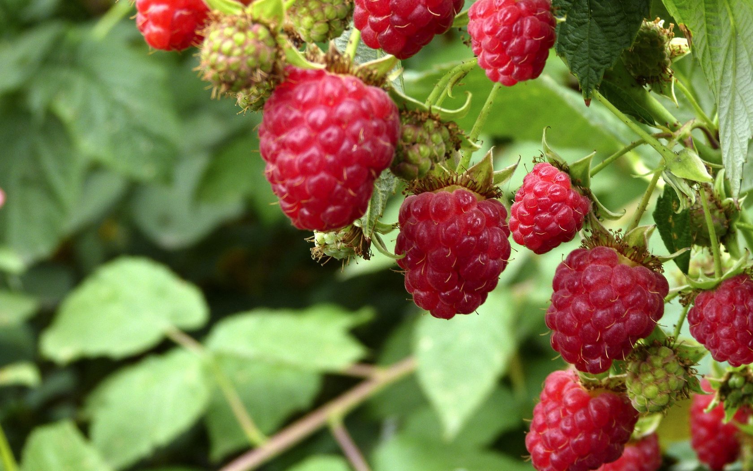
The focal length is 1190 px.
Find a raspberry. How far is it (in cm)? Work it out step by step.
Position in the image: (326, 146)
Edges: (316, 229), (334, 74)
Size in the image = sqrt((334 - 316)^2 + (229 - 74)^2) = 156 px
Actual size: about 2.3 cm
Distance = focal length * actual size / size in the image = 1190 * 2.3 / 156 = 17.5 cm
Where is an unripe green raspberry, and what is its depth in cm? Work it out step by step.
Position in the image: (238, 54)
Edges: (200, 56), (277, 50)
Size in the image = sqrt((277 - 200)^2 + (56 - 50)^2) = 77 px
Actual size: about 1.1 cm
Distance = focal length * actual size / size in the image = 1190 * 1.1 / 77 = 17.0 cm
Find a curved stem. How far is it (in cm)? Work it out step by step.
Position in the image: (711, 234)
Edges: (702, 188), (720, 277)
Size in the image = sqrt((720 - 702)^2 + (277 - 188)^2) = 91 px
Actual size: about 1.5 cm
Distance = focal length * actual size / size in the image = 1190 * 1.5 / 91 = 19.6 cm
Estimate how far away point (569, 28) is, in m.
0.188
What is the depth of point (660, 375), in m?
0.193
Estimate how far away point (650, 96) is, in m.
0.209
